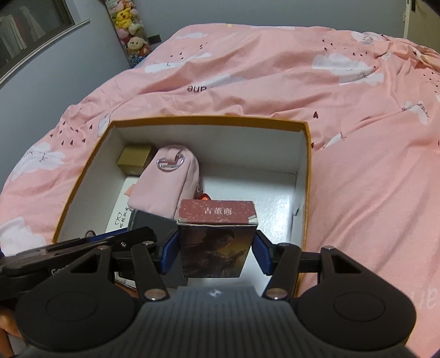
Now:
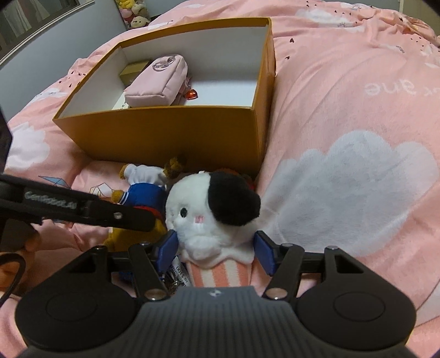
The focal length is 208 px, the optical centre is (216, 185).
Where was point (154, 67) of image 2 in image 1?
[160, 165]
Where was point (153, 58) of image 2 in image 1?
[156, 146]
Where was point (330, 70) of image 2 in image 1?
[370, 231]
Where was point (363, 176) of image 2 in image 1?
out of view
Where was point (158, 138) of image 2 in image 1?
hidden
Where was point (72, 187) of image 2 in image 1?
hidden
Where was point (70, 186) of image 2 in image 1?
hidden
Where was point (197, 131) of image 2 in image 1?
hidden
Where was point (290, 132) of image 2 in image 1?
hidden
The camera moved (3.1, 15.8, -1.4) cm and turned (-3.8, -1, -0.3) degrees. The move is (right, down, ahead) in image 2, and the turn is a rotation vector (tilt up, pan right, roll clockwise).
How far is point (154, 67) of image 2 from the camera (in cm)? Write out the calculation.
In image 1: (160, 165)
Lens distortion: too large to triangulate
Estimated depth ~ 31.0 cm
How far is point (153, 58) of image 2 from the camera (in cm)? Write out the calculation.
In image 1: (156, 146)
Lens distortion: too large to triangulate
Estimated depth ~ 33.6 cm
